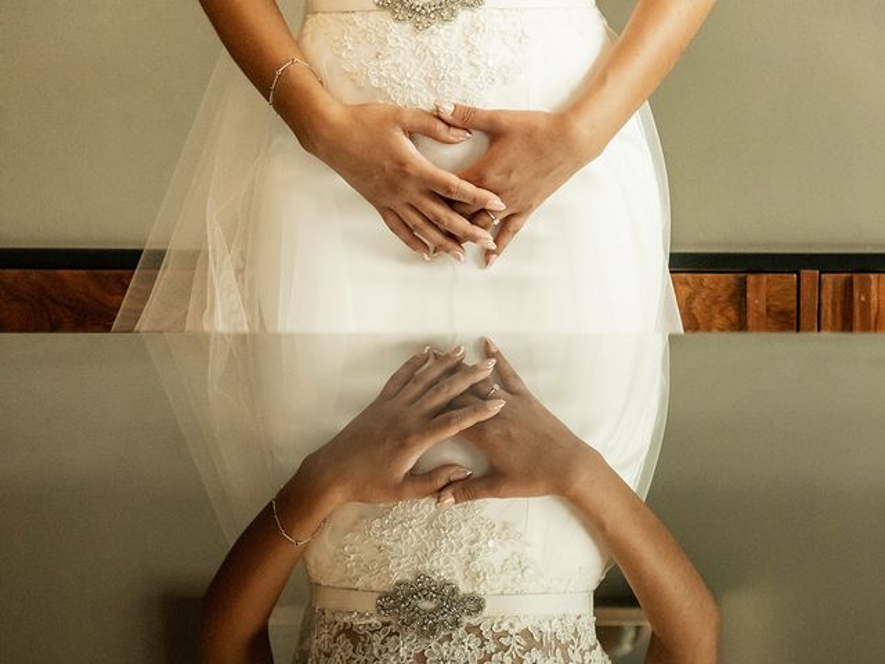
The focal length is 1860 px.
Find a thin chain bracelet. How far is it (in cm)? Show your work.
Position in the image: (284, 68)
Edges: (267, 98), (310, 64)
Apparent size = √((310 − 267)² + (98 − 64)²) = 55 px
Real size ≈ 5.3 cm
Depth = focal length × real size / apparent size = 1860 × 5.3 / 55 = 179.2 cm
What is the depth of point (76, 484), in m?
1.215
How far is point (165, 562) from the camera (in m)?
1.088
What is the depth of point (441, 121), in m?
1.749
